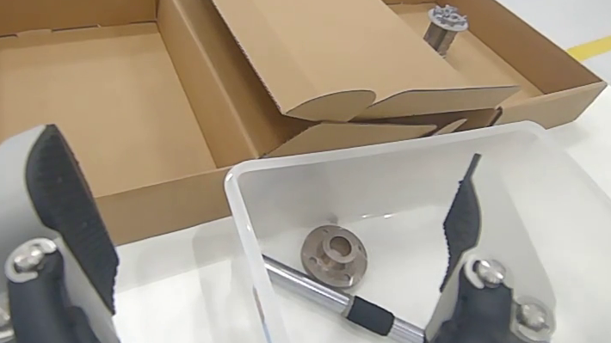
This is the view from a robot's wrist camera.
1. Is the flange more than 32 mm in width?
A: Yes B: No
A
2. Please state how far the flange @ (333,252) has to travel left/right, up/down and forward/back, in directions relative to the camera, to get to the long metal rod @ (342,307).
A: right by 4 mm, up by 39 mm, back by 20 mm B: right by 4 mm, down by 39 mm, back by 20 mm
B
